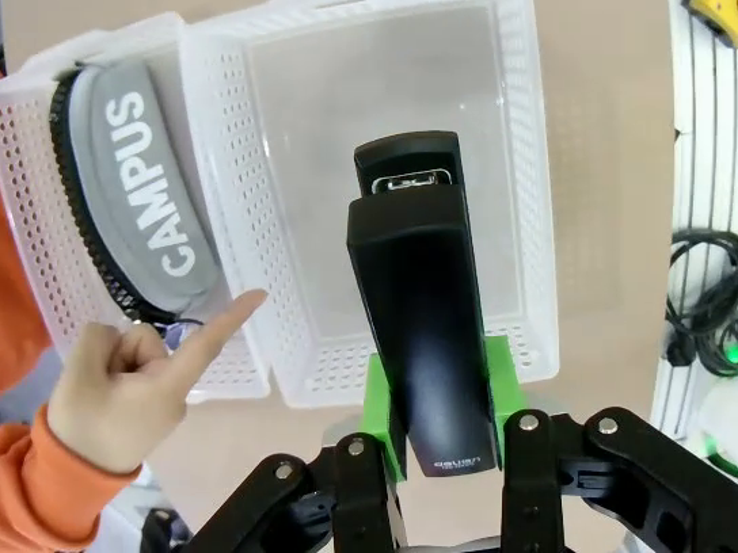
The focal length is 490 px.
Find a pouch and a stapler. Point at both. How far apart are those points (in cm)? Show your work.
Pouch: pixel (137, 194), depth ≈ 32.7 cm
Stapler: pixel (418, 324), depth ≈ 11.5 cm
Difference in the image plane ≈ 22.4 cm
Depth difference = 32.7 − 11.5 = 21.2 cm
Total distance = √(difference in the image plane² + depth difference²) = √(22.4² + 21.2²) = 30.8 cm
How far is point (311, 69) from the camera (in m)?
0.342
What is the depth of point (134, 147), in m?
0.321
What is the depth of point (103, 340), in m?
0.241
